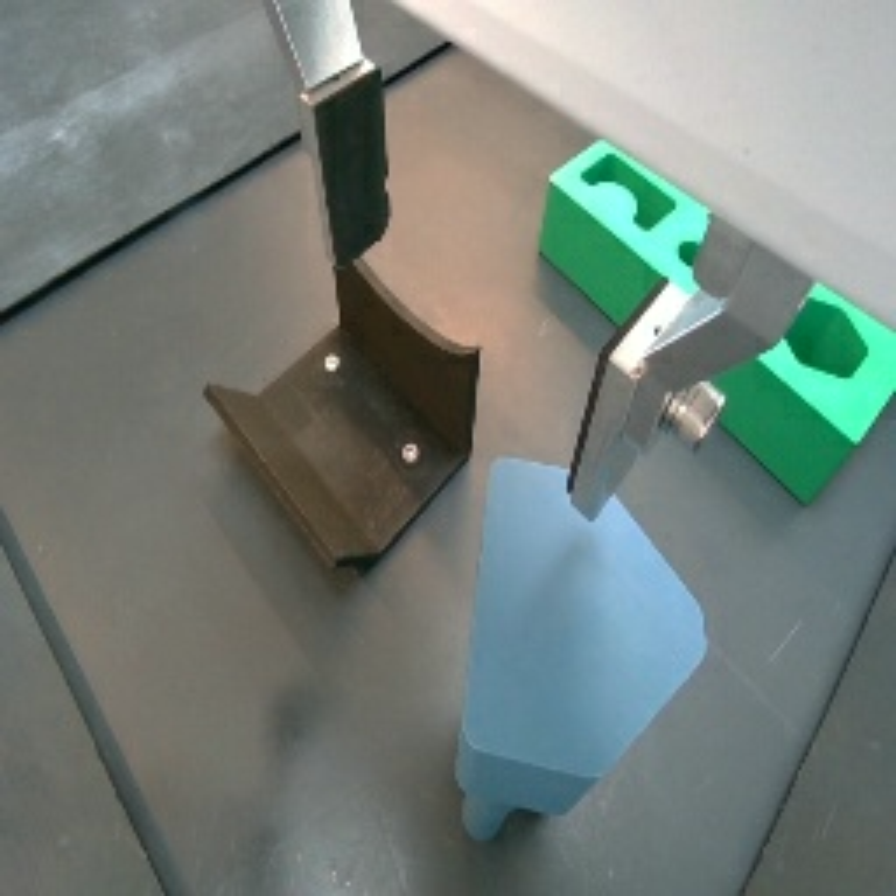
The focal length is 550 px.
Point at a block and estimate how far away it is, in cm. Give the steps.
Position in the image: (582, 631)
Edges: (470, 646), (692, 671)
Apparent span = sqrt((692 - 470)**2 + (671 - 646)**2) = 223 px
Physical span ~ 5.5 cm
Depth = focal length * physical span / apparent span = 550 * 5.5 / 223 = 13.6 cm
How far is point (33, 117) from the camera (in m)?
0.39
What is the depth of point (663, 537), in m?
0.32
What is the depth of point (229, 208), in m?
0.45
